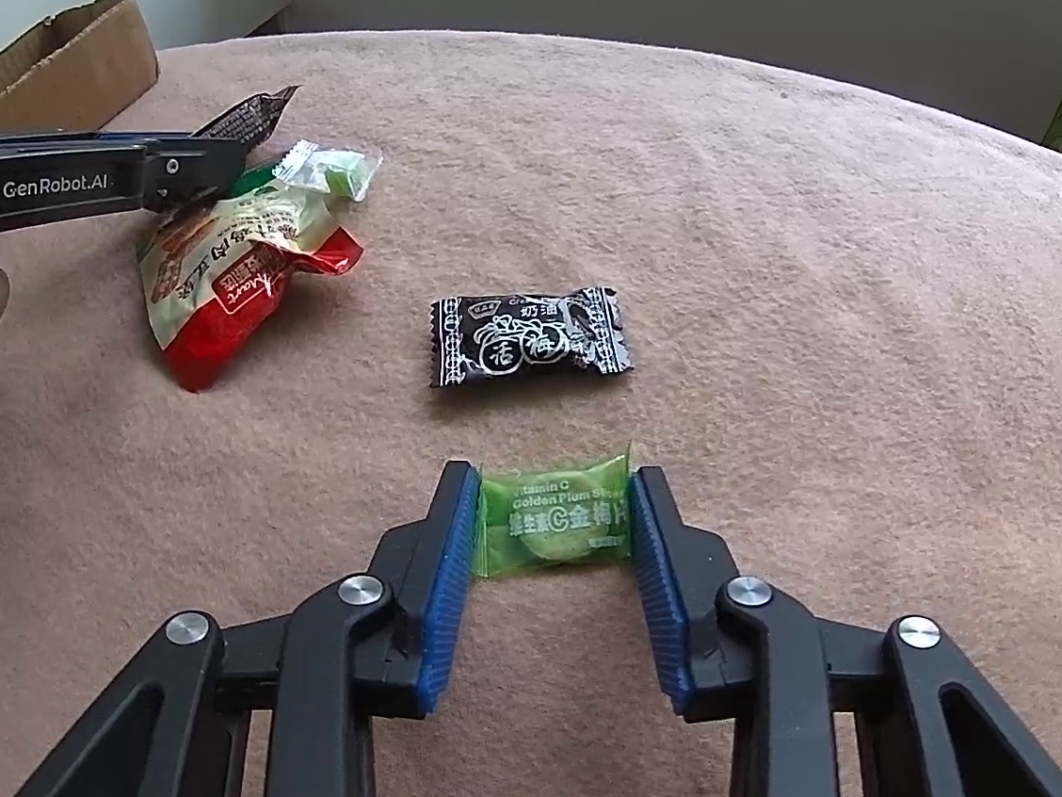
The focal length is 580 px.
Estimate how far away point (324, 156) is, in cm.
18.8
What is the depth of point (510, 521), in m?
0.119
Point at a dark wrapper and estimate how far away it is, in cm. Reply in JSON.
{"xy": [483, 335], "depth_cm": 14.7}
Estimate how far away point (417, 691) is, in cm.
6.3
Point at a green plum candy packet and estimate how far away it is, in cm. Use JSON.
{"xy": [545, 518], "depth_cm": 11.9}
